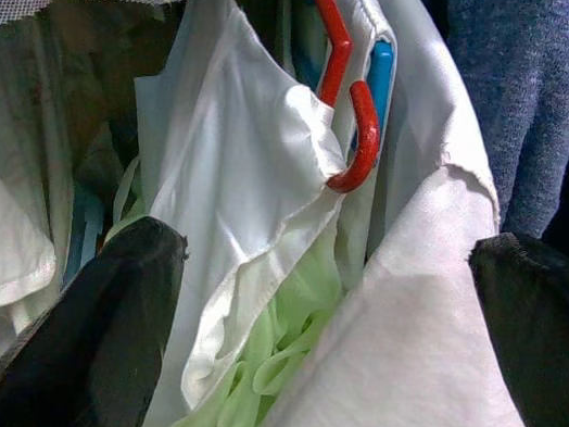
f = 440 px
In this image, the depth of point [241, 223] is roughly 18.5 cm.
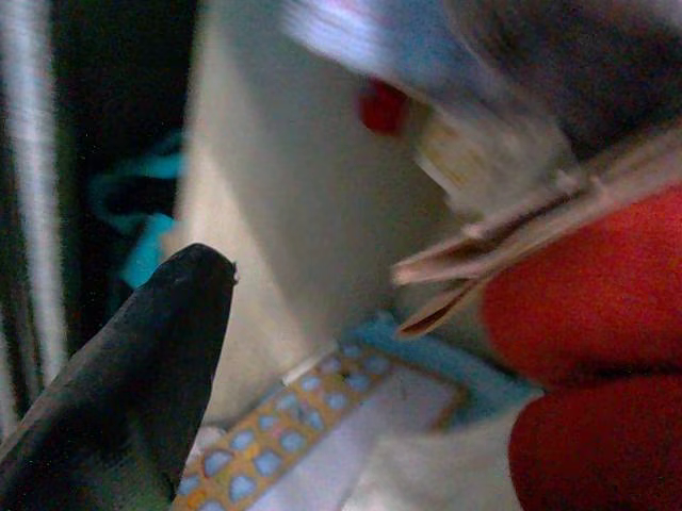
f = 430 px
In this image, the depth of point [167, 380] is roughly 6.5 cm.
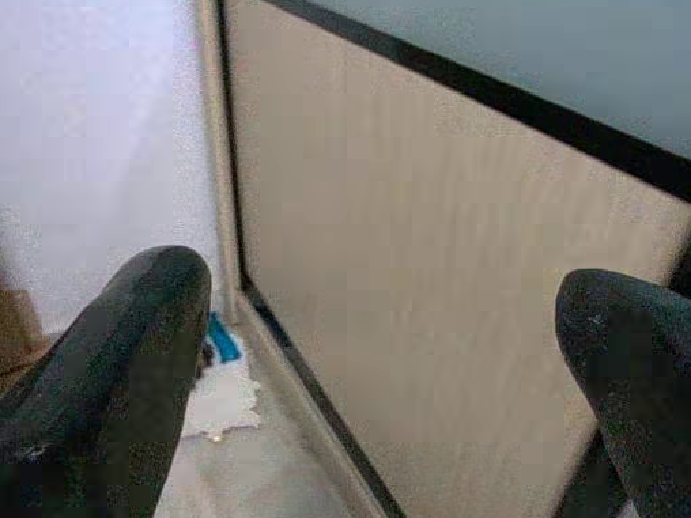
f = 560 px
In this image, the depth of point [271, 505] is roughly 85.2 cm.
